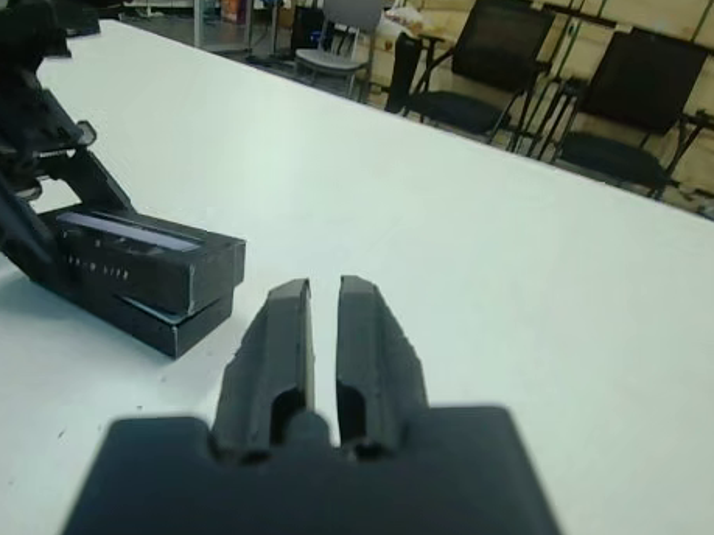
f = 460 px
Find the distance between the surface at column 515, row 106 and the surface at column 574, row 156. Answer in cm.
65.0 cm
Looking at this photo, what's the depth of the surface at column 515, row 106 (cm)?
274.1 cm
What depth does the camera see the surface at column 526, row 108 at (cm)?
270.8 cm
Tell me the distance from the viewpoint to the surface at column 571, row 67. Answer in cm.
264.2 cm
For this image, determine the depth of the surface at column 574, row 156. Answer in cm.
223.4 cm
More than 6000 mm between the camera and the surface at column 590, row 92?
Nope
